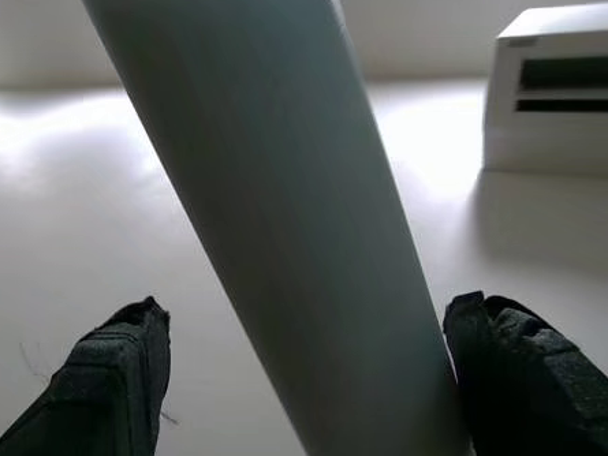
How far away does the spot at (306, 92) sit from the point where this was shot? 6.9 centimeters
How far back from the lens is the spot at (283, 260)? 7.2 centimeters
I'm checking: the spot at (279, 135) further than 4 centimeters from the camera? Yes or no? yes
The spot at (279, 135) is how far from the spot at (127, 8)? 2.3 centimeters
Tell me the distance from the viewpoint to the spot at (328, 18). 7.2 centimeters
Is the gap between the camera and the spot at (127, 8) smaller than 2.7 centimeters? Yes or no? no
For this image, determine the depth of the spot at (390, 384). 8.0 centimeters
